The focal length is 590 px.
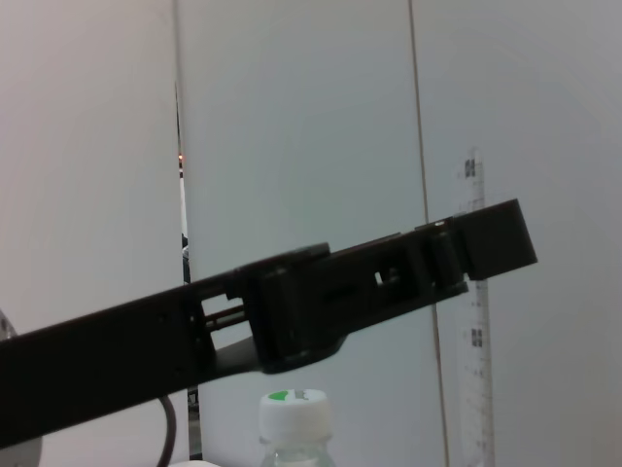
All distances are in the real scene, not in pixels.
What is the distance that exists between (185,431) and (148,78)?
46.4cm

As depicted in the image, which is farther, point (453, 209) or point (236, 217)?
point (236, 217)

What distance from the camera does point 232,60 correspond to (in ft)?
2.317

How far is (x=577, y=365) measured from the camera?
0.419 metres

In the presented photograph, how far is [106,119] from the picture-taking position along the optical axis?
0.730 m

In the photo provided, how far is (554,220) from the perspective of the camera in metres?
0.428

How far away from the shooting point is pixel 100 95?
0.726m

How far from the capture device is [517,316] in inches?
17.77

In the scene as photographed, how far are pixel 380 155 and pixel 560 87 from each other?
0.558 feet

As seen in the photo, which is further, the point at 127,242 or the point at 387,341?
the point at 127,242

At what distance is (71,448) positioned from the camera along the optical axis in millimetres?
686

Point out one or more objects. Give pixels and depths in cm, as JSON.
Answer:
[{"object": "white cap", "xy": [295, 411], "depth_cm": 25.3}]

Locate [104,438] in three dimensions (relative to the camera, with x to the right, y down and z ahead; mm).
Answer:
(-255, 243, 712)

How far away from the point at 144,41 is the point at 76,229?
0.853ft

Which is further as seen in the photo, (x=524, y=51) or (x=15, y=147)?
(x=15, y=147)

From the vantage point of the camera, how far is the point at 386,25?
21.04 inches

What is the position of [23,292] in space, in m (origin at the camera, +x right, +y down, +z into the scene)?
(-0.326, 0.063, 0.660)

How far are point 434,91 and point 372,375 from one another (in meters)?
0.266
